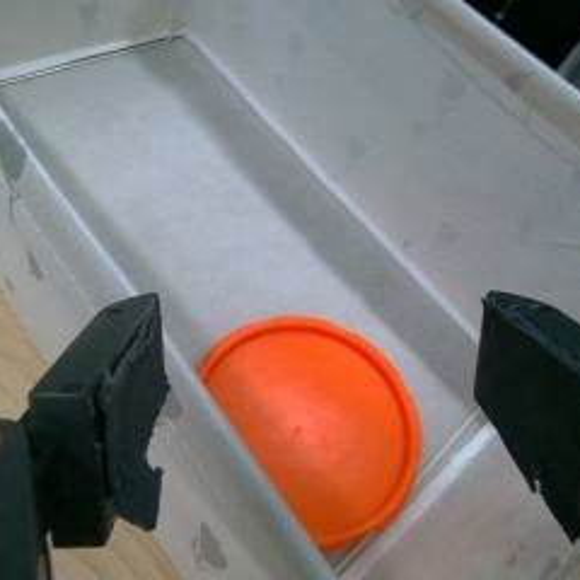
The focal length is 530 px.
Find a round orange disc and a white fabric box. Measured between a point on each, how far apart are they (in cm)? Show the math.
Round orange disc: at (315, 424), depth ≈ 33.8 cm
White fabric box: at (540, 158), depth ≈ 31.9 cm
Difference in the image plane ≈ 21.5 cm
Depth difference = 33.8 − 31.9 = 1.9 cm
Straight-line distance = √(difference in the image plane² + depth difference²) = √(21.5² + 1.9²) = 21.6 cm
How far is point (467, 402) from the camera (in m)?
0.39
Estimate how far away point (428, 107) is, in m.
0.36
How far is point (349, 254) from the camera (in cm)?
42.7
